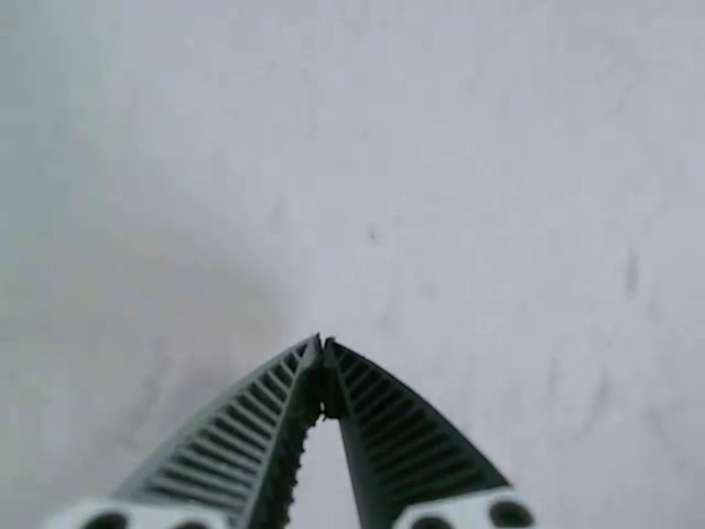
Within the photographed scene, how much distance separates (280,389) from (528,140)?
121 millimetres

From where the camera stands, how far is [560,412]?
159mm

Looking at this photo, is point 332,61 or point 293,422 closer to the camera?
point 293,422

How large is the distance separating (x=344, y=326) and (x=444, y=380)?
36mm

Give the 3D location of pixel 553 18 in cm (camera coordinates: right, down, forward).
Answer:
(7.1, -8.8, 17.5)

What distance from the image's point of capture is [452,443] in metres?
0.09

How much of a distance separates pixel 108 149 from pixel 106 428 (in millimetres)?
88

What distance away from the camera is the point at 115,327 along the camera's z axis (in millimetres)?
156

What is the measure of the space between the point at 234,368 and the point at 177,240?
45 millimetres

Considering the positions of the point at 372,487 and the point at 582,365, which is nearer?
the point at 372,487

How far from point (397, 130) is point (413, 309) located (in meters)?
0.06

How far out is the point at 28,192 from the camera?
0.521 feet

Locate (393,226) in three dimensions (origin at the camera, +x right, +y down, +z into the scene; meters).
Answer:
(0.014, -0.014, 0.165)

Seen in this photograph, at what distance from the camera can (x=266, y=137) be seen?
165 mm

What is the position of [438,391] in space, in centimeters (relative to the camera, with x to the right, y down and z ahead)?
(2.8, 4.0, 15.9)

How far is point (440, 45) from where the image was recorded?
17.2cm

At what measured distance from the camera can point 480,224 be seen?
166mm

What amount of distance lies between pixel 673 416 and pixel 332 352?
0.12 meters

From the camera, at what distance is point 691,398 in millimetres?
162

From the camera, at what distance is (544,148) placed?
170 mm

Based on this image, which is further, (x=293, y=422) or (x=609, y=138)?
(x=609, y=138)
